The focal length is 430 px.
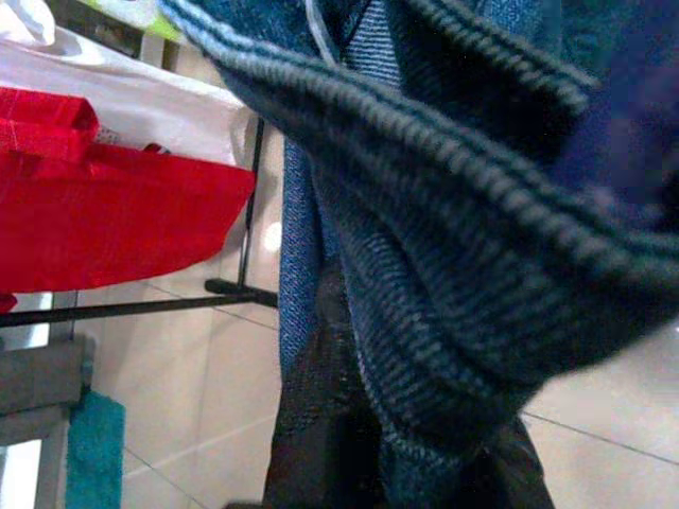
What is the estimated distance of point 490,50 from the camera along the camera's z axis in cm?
5.2

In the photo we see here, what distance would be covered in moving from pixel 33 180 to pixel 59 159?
4.8 centimetres

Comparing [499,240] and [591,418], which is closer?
[499,240]

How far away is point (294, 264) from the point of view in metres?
0.099

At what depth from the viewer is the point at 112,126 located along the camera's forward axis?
60.2cm

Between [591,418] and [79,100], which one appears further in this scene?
[591,418]

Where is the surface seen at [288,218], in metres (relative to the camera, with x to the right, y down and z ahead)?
(-0.012, -0.009, 0.099)

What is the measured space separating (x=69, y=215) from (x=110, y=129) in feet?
0.435

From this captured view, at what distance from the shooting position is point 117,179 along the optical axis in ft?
1.873

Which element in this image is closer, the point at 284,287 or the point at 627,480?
the point at 284,287

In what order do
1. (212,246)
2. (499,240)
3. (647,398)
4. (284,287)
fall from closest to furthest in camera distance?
(499,240), (284,287), (647,398), (212,246)

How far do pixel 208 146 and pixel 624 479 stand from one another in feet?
2.709

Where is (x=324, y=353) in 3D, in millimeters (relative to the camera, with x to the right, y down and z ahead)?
(-2, 14, 62)

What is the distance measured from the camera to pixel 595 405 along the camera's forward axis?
644mm

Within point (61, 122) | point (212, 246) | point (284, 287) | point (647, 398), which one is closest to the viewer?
point (284, 287)

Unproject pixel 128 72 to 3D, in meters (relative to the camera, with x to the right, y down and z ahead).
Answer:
(-0.280, -0.244, 0.565)

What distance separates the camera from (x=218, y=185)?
2.364 feet

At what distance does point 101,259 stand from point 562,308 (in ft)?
2.504

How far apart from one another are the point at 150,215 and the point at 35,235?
0.151 metres

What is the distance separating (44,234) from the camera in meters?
0.590

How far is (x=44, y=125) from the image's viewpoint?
460mm

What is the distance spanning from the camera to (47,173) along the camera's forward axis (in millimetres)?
502

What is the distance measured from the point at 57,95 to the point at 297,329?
539mm
